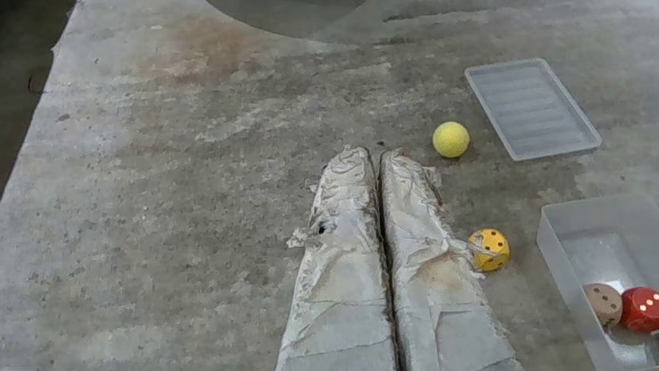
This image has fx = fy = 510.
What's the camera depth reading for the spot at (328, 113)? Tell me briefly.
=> Maybe 1046 millimetres.
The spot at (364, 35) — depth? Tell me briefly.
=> Approximately 1208 millimetres.
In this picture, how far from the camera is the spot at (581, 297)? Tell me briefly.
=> About 705 millimetres.
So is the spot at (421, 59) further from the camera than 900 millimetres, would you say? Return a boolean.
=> True
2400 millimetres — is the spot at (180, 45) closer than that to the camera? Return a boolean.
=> True
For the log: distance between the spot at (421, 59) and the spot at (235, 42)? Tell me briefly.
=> About 446 millimetres, straight-line.
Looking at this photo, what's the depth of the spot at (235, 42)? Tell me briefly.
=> Depth: 1220 millimetres.
